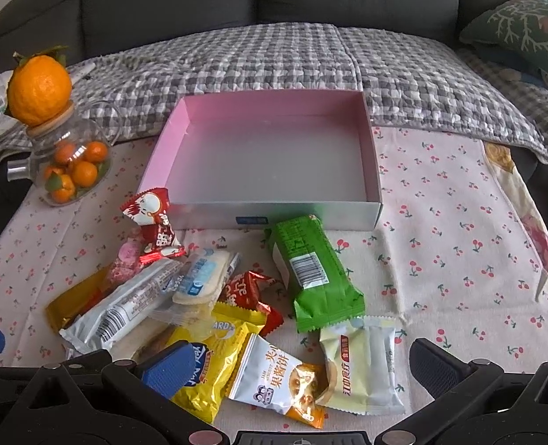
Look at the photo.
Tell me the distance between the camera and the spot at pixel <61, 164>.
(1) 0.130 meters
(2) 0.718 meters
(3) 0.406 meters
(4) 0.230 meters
3
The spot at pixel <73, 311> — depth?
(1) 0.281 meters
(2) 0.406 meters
1
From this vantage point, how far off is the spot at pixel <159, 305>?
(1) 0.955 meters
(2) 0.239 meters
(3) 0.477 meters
2
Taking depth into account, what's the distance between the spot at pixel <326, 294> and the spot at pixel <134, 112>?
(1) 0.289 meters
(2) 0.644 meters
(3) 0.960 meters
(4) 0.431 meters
4
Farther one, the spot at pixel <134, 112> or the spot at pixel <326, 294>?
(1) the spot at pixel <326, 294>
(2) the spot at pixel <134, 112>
2
